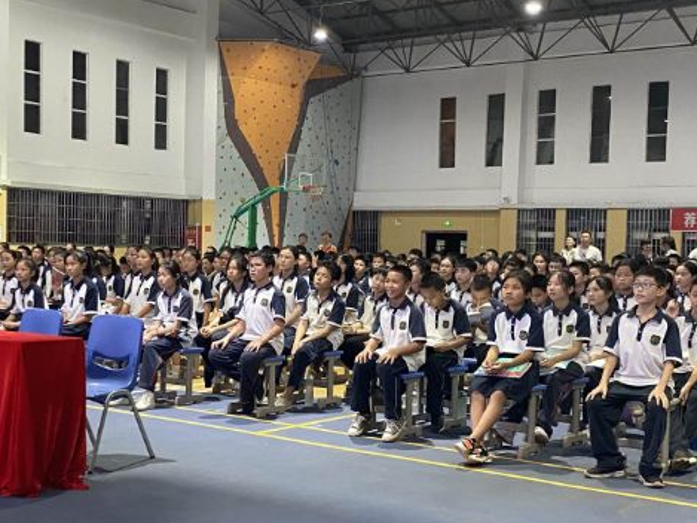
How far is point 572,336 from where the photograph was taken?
7.31 metres

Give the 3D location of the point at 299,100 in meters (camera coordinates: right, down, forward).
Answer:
(-1.23, -3.99, 25.54)

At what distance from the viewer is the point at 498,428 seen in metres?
7.53

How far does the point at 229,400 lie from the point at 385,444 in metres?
2.41

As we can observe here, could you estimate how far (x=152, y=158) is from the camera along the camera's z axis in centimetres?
2311

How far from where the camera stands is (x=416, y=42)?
1073 inches

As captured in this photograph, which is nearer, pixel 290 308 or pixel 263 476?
pixel 263 476

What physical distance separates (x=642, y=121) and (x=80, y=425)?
20.8 m

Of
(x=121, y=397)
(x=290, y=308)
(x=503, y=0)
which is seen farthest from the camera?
(x=503, y=0)

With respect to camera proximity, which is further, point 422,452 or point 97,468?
point 422,452

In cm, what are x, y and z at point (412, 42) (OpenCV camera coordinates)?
(164, -573, 2728)

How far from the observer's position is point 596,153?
81.3 feet

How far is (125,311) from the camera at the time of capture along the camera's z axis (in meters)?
9.39

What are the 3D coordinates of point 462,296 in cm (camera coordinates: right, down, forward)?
(117, 36, 1074)

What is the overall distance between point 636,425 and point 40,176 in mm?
15586

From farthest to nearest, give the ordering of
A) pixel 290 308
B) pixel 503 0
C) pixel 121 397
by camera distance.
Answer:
1. pixel 503 0
2. pixel 290 308
3. pixel 121 397

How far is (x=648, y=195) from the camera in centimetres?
2385

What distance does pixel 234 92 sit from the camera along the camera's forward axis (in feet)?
79.5

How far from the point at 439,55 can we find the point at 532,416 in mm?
21016

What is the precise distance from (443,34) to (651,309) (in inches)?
825

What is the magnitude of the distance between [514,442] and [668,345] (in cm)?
169

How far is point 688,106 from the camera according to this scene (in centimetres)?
2364

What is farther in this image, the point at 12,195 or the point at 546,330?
the point at 12,195
